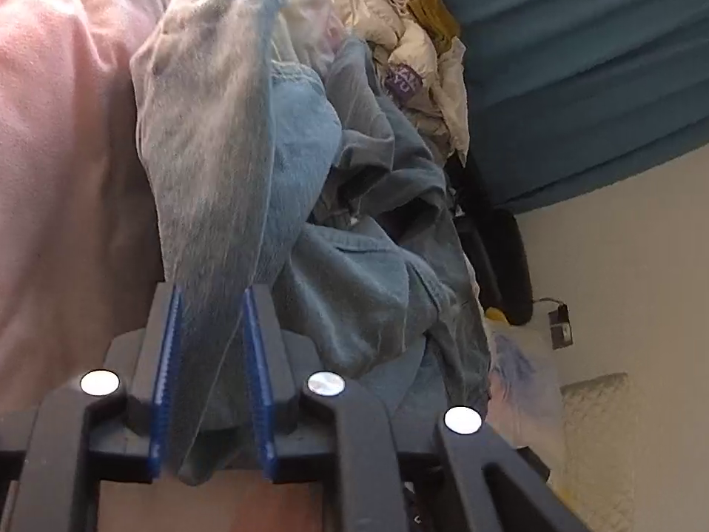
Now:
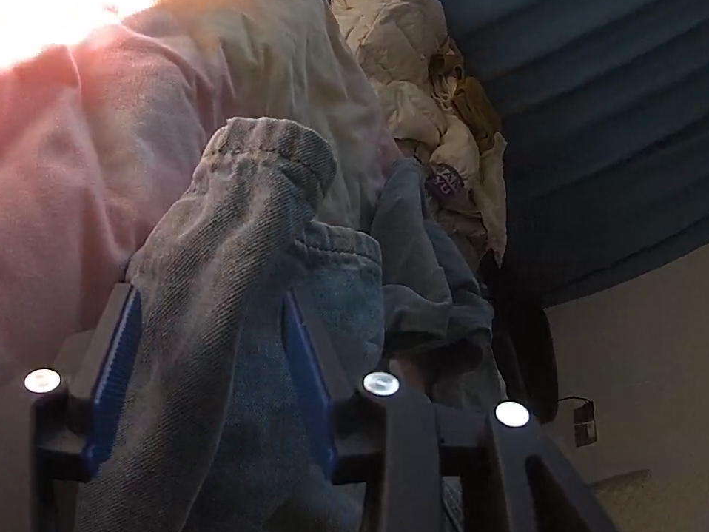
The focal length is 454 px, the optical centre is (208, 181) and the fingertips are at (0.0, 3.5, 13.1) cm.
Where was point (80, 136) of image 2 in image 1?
out of view
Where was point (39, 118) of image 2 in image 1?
out of view
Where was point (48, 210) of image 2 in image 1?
[48, 27]
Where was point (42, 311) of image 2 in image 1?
[45, 96]
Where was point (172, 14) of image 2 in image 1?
out of view
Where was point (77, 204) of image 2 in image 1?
[69, 26]
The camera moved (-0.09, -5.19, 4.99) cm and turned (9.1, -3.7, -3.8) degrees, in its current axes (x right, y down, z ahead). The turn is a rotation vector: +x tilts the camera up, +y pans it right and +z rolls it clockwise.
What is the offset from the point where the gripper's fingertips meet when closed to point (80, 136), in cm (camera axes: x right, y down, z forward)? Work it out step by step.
In image 1: out of view, so can't triangulate
Depth ~ 17.4 cm
Right of the camera ~ -5.1 cm
Down from the camera ~ -1.8 cm
From the fingertips = (right, down, depth) - fingertips = (-5.1, -1.8, 17.4) - (0.0, 3.5, 13.1) = (-5.1, -5.3, 4.3) cm
Between the fingers? no
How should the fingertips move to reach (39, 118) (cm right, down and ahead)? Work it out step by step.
In image 1: out of view, so can't triangulate
Depth ~ 16.7 cm
Right of the camera ~ -6.6 cm
Down from the camera ~ -2.5 cm
From the fingertips = (right, down, depth) - fingertips = (-6.6, -2.5, 16.7) - (0.0, 3.5, 13.1) = (-6.6, -6.0, 3.6) cm
Between the fingers? no
